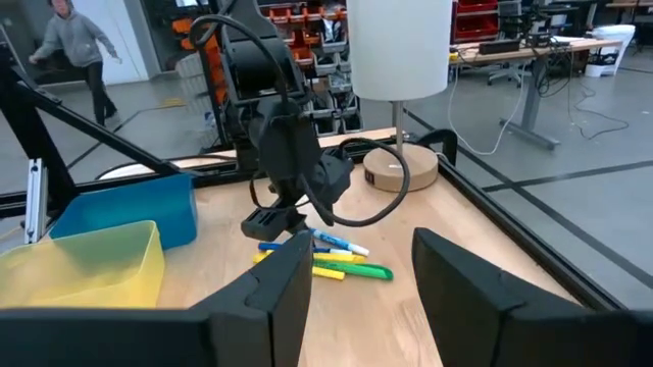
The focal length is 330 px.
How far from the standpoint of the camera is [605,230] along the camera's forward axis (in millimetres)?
1640

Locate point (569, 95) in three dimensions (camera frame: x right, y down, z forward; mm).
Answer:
(2574, -948, 3482)

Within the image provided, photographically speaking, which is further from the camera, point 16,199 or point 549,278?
point 16,199

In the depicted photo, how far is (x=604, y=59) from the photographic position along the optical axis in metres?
3.67

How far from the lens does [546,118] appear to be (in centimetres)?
301.5

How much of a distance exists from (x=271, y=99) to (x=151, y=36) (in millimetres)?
5560

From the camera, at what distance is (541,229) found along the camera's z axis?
1.69 m

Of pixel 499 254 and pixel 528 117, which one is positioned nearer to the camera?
pixel 499 254

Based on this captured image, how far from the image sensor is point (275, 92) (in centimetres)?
34.7

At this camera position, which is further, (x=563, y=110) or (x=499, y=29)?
(x=499, y=29)

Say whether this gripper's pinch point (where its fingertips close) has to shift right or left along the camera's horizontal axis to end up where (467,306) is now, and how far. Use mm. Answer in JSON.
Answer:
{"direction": "right", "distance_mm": 20}

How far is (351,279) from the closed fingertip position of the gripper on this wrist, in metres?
0.32

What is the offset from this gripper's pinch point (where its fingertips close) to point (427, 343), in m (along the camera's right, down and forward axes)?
(0.088, 0.139, 0.217)

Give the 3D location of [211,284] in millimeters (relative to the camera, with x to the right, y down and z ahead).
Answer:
(-150, 130, 425)

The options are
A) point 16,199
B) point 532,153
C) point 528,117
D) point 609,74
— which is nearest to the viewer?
point 16,199

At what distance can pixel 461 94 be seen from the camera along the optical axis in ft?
12.83

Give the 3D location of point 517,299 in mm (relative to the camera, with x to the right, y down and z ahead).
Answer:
(35, 21, 61)

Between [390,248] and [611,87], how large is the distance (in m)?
4.51

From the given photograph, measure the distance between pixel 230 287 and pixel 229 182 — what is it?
63.0cm

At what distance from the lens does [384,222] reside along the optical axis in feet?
1.67

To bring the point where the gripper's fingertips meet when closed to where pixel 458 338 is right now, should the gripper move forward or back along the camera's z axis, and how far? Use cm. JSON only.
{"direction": "back", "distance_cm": 3.4}

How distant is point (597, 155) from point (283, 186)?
109.38 inches

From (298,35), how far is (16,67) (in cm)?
169.7

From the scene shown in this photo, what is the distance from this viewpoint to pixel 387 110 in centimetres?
326.3

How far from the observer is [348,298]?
1.262 ft

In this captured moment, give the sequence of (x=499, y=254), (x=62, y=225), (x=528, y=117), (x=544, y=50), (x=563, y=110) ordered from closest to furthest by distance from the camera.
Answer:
1. (x=499, y=254)
2. (x=62, y=225)
3. (x=544, y=50)
4. (x=528, y=117)
5. (x=563, y=110)

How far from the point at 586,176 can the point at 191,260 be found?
2.48m
